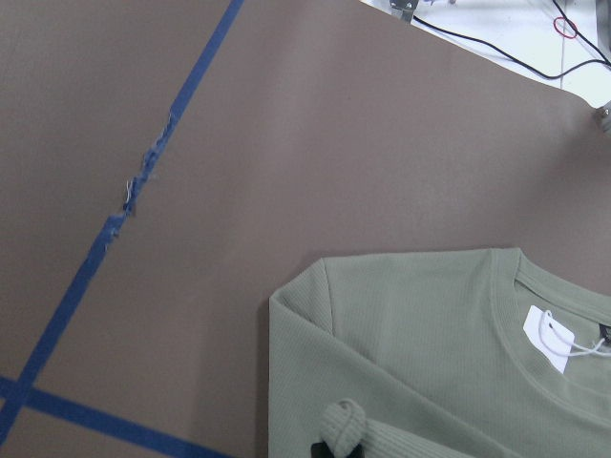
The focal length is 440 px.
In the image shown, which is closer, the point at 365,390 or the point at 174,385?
the point at 174,385

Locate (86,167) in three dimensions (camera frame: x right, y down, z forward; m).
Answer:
(-0.149, -0.044, 0.301)

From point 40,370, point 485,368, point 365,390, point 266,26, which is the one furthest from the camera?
point 266,26

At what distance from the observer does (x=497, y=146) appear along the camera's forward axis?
0.400m

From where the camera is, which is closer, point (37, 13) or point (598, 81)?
point (37, 13)

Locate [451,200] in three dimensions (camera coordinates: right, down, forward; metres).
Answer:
(0.119, -0.025, 0.365)

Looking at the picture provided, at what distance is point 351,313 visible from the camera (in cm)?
30.7

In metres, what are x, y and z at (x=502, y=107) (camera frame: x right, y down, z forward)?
(0.186, -0.118, 0.420)

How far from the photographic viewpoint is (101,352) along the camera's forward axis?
0.261 m

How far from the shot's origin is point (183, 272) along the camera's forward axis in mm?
290

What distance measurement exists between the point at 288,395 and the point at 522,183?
0.892 ft

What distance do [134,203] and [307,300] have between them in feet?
0.441

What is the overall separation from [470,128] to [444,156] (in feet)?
0.147

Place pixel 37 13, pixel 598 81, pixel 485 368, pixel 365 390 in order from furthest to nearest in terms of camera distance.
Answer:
pixel 598 81 → pixel 37 13 → pixel 485 368 → pixel 365 390

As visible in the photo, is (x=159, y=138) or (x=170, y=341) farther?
(x=159, y=138)

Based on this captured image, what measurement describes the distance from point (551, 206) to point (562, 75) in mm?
340

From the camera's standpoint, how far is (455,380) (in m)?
0.306

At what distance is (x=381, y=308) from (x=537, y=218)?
172mm

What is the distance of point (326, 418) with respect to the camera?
0.582ft

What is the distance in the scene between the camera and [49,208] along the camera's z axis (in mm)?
285

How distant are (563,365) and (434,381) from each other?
4.26 inches

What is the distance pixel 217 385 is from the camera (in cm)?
27.0

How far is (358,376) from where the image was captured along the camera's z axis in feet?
0.960
